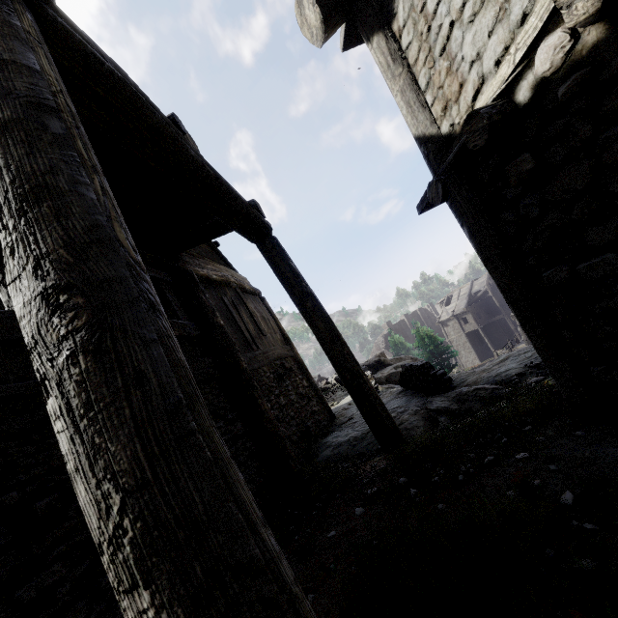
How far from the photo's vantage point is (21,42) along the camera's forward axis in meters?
1.50

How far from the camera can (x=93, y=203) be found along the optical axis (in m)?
1.21

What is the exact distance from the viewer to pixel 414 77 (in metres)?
3.69

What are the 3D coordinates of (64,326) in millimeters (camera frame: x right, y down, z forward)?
(-774, 56, 977)

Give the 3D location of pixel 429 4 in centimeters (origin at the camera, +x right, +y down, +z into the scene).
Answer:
(122, -309, 313)

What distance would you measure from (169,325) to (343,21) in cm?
512

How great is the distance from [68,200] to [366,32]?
4.59 meters

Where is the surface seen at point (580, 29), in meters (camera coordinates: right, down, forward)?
(1.79, -1.84, 2.03)

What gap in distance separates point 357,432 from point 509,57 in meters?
6.71

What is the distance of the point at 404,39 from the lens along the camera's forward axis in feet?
12.0

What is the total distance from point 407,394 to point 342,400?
19.6 ft

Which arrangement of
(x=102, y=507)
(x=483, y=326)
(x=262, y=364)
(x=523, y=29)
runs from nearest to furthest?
(x=102, y=507) → (x=523, y=29) → (x=262, y=364) → (x=483, y=326)

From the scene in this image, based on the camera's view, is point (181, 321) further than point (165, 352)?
Yes

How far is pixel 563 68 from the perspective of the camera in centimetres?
221

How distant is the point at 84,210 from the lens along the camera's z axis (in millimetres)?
1168

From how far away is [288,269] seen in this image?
5746 millimetres

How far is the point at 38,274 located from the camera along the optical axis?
103cm

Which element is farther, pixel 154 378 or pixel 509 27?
pixel 509 27

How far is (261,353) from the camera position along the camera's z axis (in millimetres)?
8047

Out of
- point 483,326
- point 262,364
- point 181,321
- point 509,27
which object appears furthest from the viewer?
point 483,326

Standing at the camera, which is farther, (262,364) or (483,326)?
(483,326)

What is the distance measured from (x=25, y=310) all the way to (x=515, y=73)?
3.56 metres

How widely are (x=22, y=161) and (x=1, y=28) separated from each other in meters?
0.90
